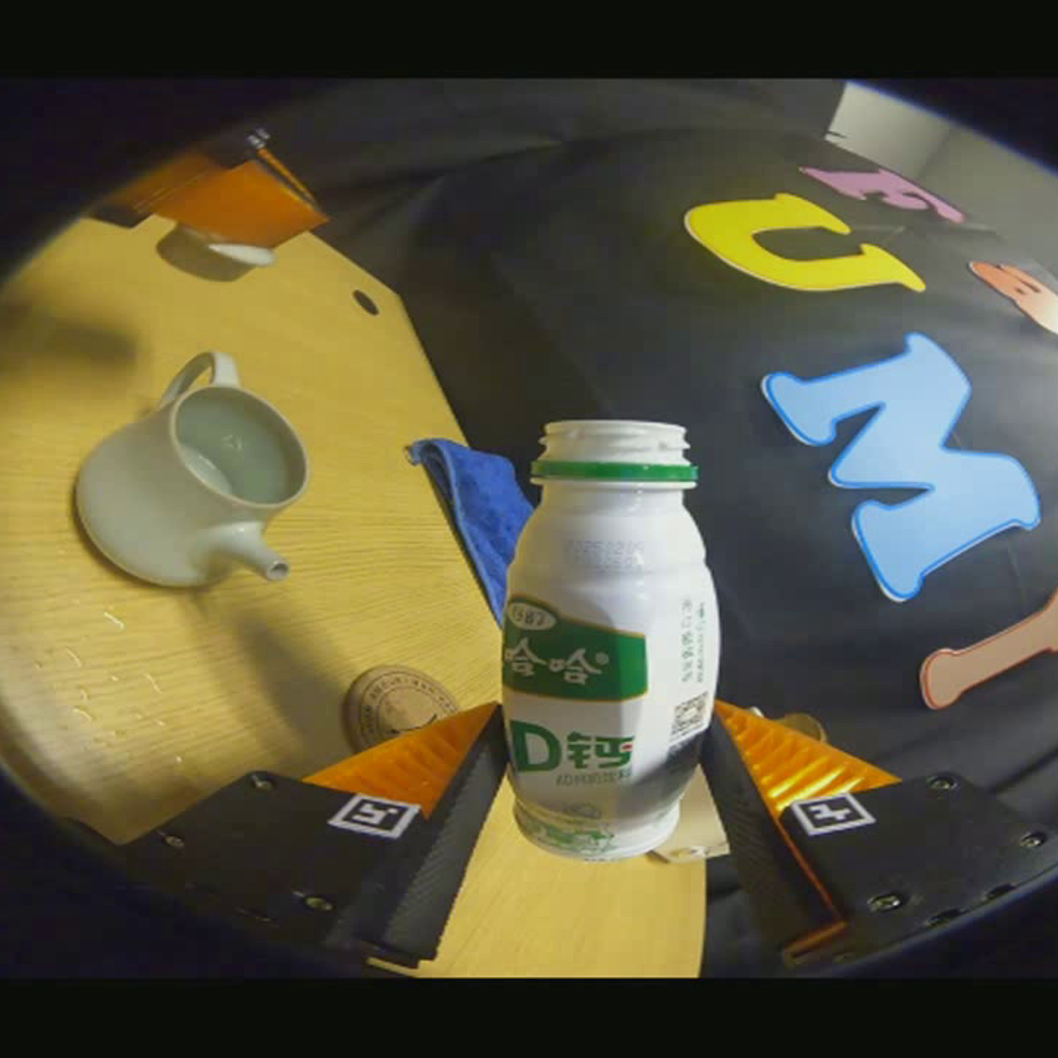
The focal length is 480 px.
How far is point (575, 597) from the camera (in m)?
0.102
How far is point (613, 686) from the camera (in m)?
0.105
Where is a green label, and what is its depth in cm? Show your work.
Location: (573, 659)
Opposite edges: (502, 642), (645, 662)
Size in the image = sqrt((645 - 502)^2 + (662 - 642)^2) = 144 px
Real size ≈ 3.4 cm
Distance = focal length * real size / size in the image = 480 * 3.4 / 144 = 11.3 cm
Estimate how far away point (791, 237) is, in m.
0.454
